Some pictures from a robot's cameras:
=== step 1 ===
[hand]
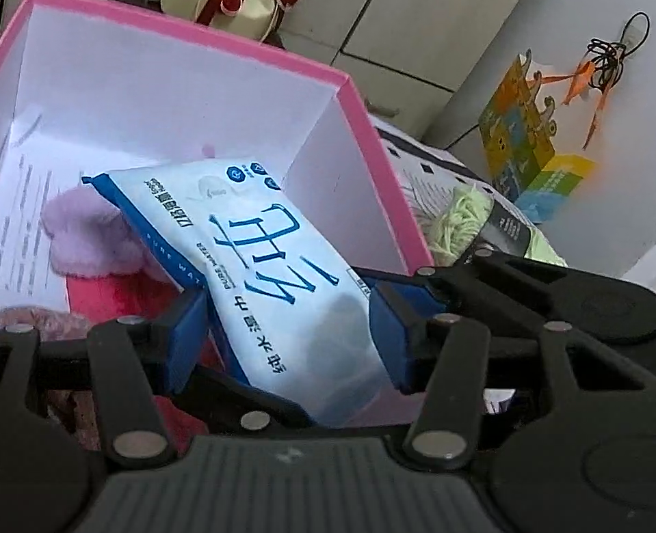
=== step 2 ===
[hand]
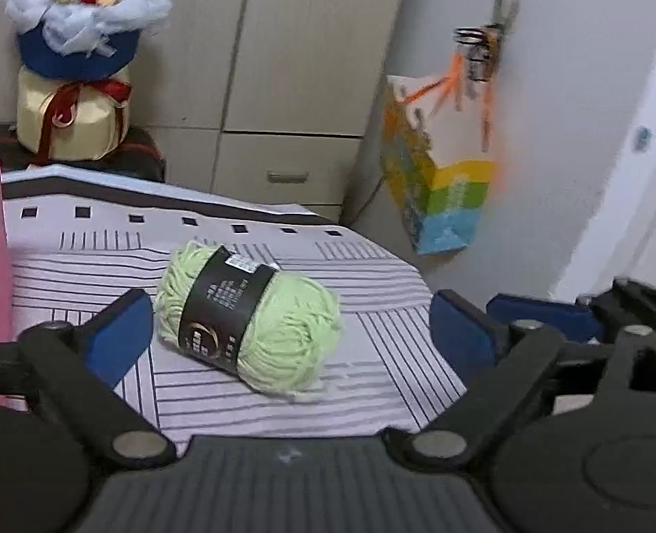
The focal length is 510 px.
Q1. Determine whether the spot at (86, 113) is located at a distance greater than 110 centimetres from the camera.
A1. No

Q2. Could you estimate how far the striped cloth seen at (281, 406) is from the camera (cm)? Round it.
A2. 34 centimetres

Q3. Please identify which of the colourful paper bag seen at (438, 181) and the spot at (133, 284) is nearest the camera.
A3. The spot at (133, 284)

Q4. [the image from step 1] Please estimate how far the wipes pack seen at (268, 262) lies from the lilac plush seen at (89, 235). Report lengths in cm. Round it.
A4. 12 centimetres

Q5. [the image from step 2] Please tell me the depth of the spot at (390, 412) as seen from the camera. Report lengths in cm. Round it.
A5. 37 centimetres

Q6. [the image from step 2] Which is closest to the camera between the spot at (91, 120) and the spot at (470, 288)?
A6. The spot at (91, 120)

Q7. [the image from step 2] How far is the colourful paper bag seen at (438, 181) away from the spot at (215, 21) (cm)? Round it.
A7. 52 centimetres

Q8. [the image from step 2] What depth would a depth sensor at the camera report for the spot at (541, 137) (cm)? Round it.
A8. 68 centimetres

